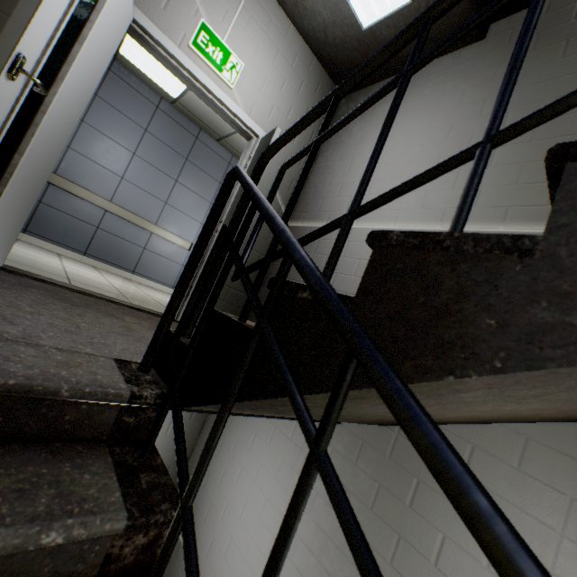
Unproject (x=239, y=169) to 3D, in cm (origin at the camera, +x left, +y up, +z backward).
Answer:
(20, 49, -120)

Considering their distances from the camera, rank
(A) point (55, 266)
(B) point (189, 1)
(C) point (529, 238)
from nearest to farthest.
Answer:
(C) point (529, 238), (B) point (189, 1), (A) point (55, 266)

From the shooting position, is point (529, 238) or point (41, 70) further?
point (41, 70)

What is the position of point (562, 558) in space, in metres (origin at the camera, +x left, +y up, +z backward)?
(-1.20, -1.19, -1.27)

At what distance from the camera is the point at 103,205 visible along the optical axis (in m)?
4.95

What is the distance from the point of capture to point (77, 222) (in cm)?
482

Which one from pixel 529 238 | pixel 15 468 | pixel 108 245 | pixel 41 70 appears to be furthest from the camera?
pixel 108 245

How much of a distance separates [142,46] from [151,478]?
319 centimetres

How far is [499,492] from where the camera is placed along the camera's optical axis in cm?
148

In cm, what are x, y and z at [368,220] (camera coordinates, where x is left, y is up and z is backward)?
(-75, 64, -271)

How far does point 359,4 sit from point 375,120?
966 mm

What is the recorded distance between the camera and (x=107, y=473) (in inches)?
32.1

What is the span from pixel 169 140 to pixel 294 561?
20.7ft

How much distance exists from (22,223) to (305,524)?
290cm

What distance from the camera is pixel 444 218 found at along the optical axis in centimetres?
220

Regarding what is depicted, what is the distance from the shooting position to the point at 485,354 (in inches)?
18.2

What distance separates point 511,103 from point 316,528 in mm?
3420

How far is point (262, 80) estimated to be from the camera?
299cm

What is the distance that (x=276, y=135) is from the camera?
2764 millimetres

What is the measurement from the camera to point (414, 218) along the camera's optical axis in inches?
93.9

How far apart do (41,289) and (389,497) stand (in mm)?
2545

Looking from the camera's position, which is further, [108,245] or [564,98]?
[108,245]

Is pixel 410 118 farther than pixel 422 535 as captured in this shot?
Yes
